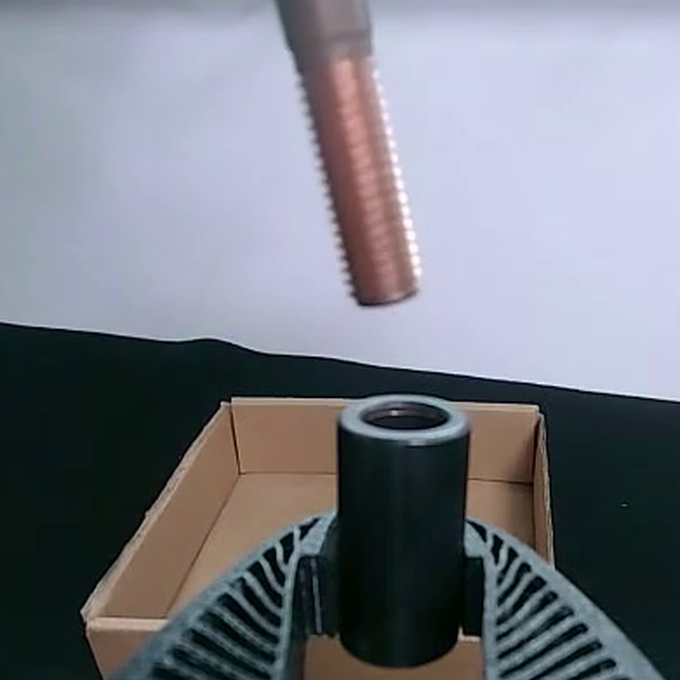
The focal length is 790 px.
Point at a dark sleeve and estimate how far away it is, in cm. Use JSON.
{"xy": [400, 526], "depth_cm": 11.2}
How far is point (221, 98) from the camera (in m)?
0.429
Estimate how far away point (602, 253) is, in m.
0.415
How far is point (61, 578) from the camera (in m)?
0.348
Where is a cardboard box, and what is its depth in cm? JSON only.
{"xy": [282, 440], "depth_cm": 38.6}
